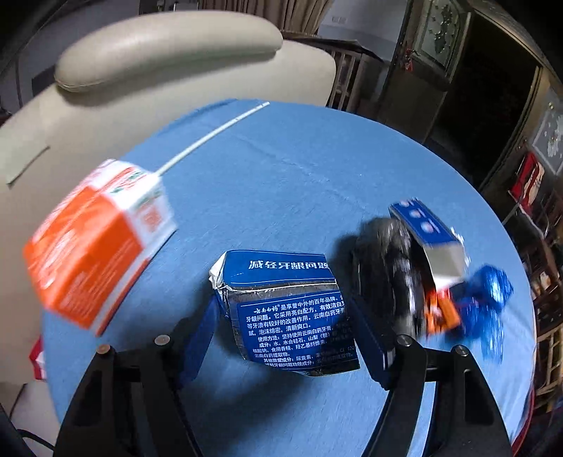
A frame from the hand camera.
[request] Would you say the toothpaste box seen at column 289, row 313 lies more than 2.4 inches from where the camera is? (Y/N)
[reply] Y
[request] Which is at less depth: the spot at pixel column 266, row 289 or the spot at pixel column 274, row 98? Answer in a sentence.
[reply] Of the spot at pixel column 266, row 289 and the spot at pixel column 274, row 98, the one in front from the camera's view is the spot at pixel column 266, row 289.
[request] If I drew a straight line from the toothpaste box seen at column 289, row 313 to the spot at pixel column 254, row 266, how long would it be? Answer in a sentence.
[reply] The straight-line distance between the toothpaste box seen at column 289, row 313 and the spot at pixel column 254, row 266 is 1.3 inches.
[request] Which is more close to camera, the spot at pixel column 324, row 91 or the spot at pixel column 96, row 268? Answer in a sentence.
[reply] In the depth comparison of the spot at pixel column 324, row 91 and the spot at pixel column 96, row 268, the closer one is the spot at pixel column 96, row 268.
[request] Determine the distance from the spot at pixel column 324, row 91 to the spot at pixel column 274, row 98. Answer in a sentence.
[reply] As the crow flies, the spot at pixel column 324, row 91 to the spot at pixel column 274, row 98 is 10.8 inches.
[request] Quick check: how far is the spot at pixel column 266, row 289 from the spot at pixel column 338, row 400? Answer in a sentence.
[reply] The distance separating the spot at pixel column 266, row 289 and the spot at pixel column 338, row 400 is roughly 4.2 inches.
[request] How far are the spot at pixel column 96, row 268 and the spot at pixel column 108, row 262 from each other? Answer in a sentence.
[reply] The spot at pixel column 96, row 268 and the spot at pixel column 108, row 262 sit about 0.5 inches from each other.
